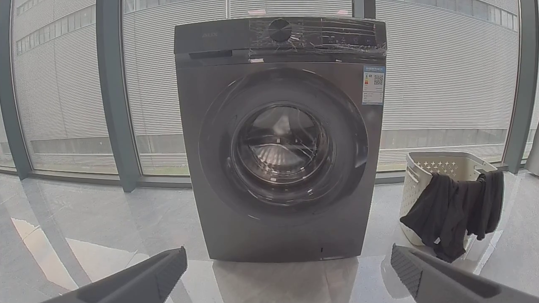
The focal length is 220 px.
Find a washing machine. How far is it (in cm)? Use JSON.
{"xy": [280, 99], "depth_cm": 57.4}
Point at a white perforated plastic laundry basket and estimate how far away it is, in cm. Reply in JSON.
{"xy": [462, 166], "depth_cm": 87.1}
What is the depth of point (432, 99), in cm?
123.0
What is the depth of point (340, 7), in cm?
106.0
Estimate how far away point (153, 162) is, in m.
1.34
